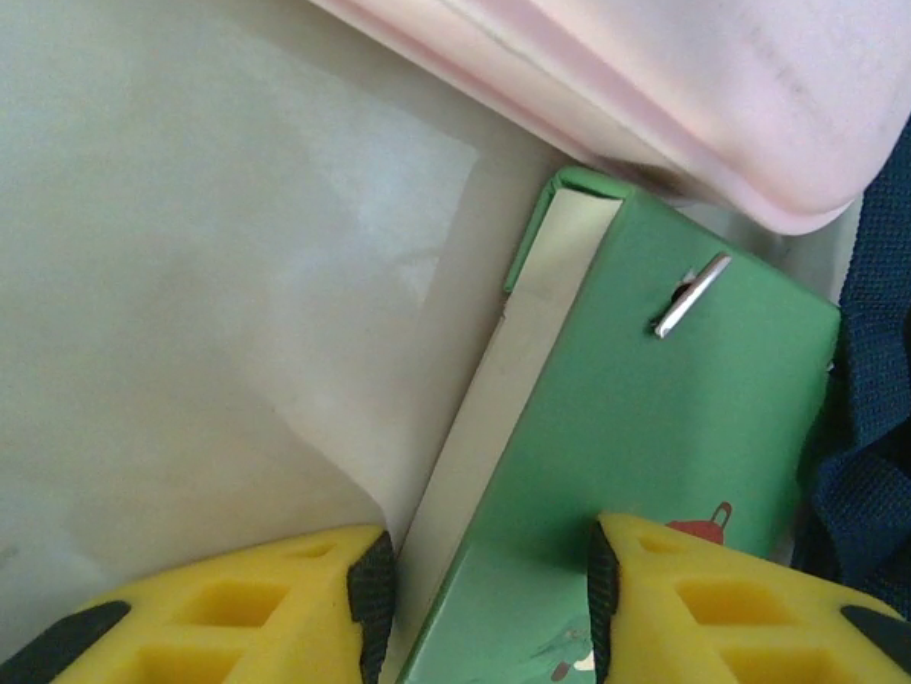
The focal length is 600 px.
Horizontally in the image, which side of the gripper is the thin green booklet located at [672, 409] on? right
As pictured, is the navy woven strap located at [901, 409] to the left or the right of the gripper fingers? right
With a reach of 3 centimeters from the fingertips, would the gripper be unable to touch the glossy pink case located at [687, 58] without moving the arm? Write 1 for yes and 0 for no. 1
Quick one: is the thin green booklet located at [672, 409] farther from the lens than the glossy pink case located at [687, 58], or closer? farther
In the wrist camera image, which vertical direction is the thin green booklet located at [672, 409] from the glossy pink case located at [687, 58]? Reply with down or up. down
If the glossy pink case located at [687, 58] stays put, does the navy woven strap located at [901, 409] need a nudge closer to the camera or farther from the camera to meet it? closer
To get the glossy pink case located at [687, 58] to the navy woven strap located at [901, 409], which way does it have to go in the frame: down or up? down
